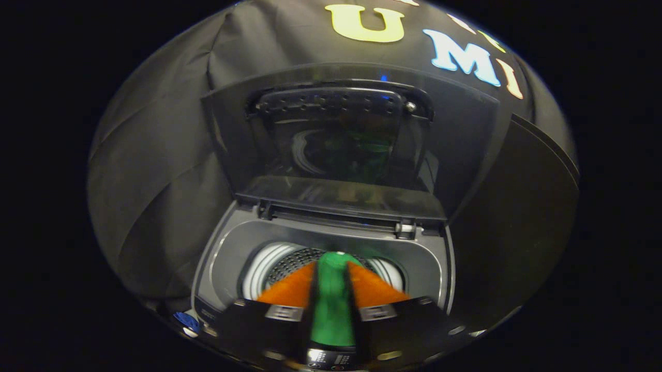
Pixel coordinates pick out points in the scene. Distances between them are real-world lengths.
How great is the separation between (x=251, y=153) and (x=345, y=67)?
0.625 feet

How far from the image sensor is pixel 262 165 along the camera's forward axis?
0.243 m

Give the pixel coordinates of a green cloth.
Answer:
(331,310)

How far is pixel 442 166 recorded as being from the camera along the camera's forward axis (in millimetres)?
177

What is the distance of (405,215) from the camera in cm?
25.0

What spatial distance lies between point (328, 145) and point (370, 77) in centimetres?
10.6

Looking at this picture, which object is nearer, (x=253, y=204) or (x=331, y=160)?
(x=331, y=160)

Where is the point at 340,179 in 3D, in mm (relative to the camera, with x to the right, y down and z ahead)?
(6, -21, 234)

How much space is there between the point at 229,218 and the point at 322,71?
0.313m

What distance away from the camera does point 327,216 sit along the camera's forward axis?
0.278m

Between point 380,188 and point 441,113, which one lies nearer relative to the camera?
point 441,113

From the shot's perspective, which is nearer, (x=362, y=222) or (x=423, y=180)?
(x=423, y=180)

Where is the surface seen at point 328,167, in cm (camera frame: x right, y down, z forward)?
(-0.9, -3.9, 22.3)

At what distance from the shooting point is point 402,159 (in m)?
0.188

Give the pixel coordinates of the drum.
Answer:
[279,263]

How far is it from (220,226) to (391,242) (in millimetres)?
298

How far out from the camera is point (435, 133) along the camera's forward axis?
15.1 centimetres

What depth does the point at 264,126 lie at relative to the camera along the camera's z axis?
0.192 m

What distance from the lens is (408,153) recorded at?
7.06 inches
